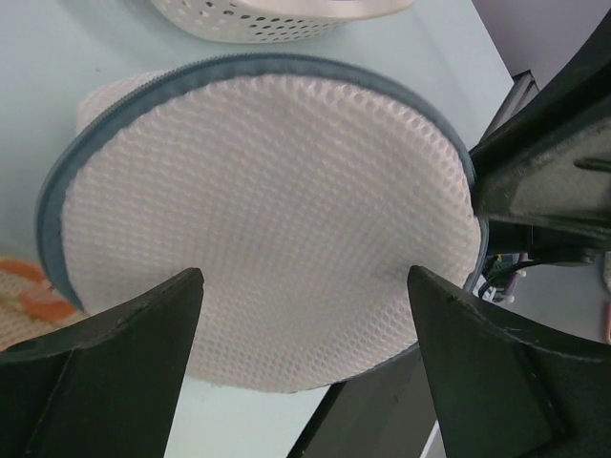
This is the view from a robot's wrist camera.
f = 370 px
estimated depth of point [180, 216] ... 13.2 cm
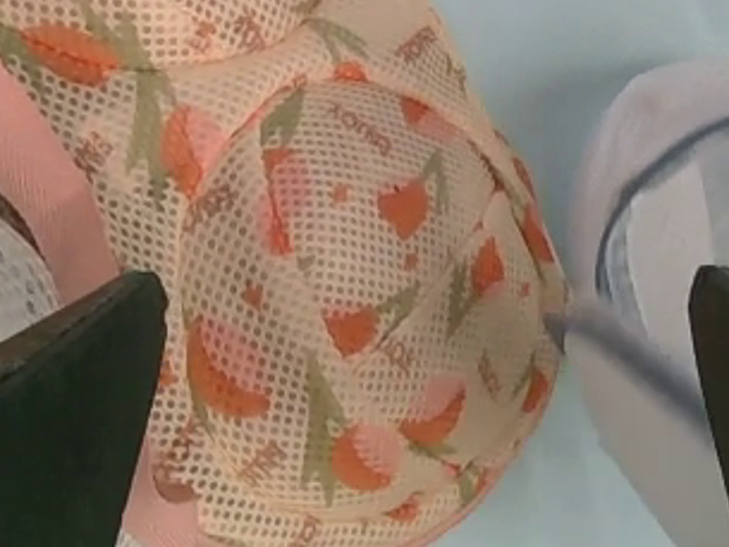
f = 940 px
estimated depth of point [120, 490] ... 13.5 cm
